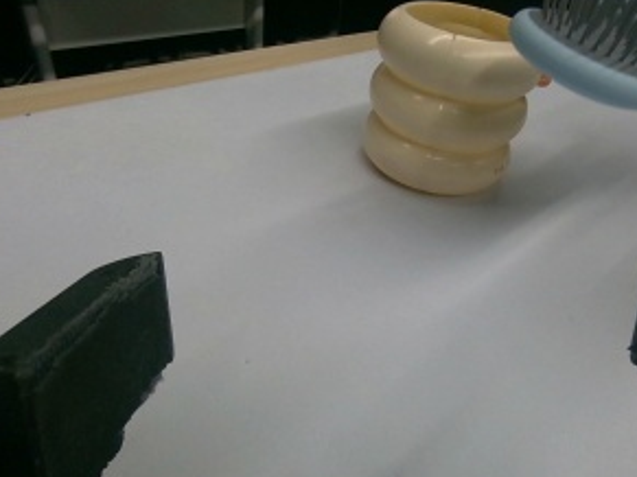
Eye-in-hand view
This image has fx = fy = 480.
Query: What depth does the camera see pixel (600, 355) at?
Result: roughly 21.9cm
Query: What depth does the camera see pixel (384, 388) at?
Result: roughly 19.6cm
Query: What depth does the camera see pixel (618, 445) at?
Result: roughly 18.3cm
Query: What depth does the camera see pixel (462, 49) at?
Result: roughly 24.9cm
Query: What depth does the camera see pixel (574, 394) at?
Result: roughly 20.0cm
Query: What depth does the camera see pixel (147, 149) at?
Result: roughly 31.7cm
